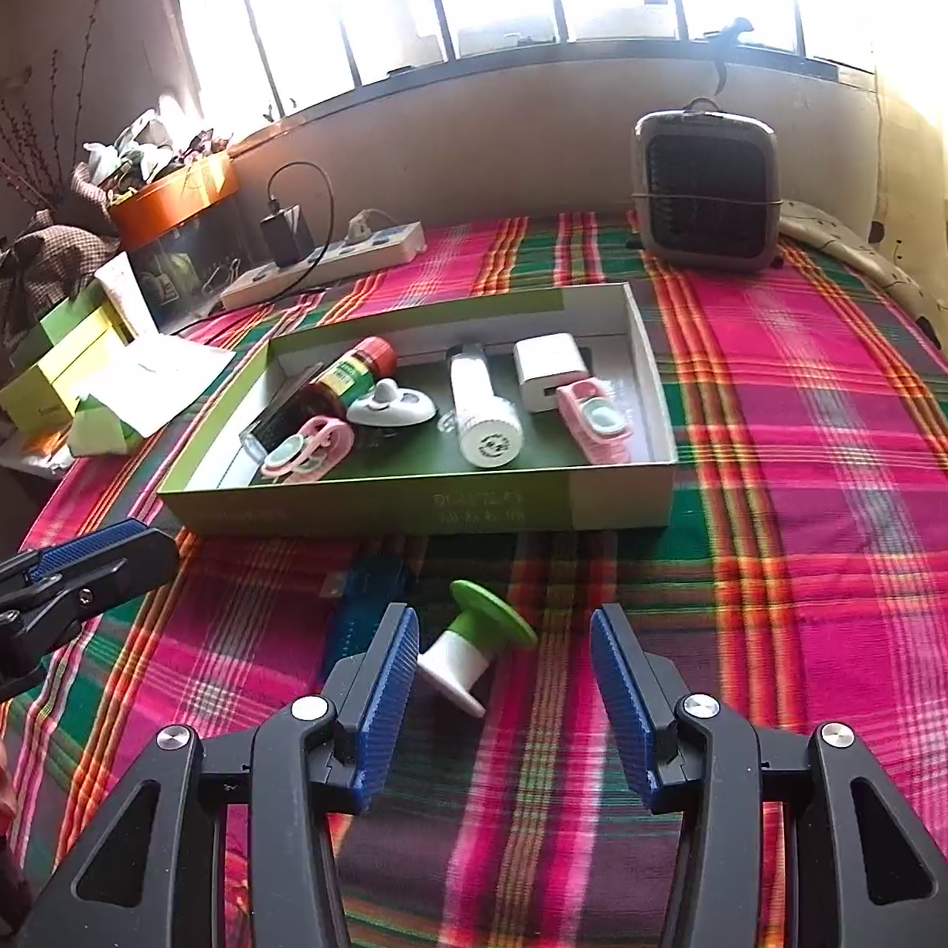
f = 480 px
1. With y growing downward, would a filter keeping objects whose y is smaller than the y of the white adapter keep the green-and-white spool?
No
2. Towing the white bottle at 480,410 and the green-and-white spool away from the lens together, is the green-and-white spool the trailing one?
Yes
3. Would the camera flash's light be weaker by the time it reached the dark red-capped bottle at 349,376 than at the green-and-white spool?
Yes
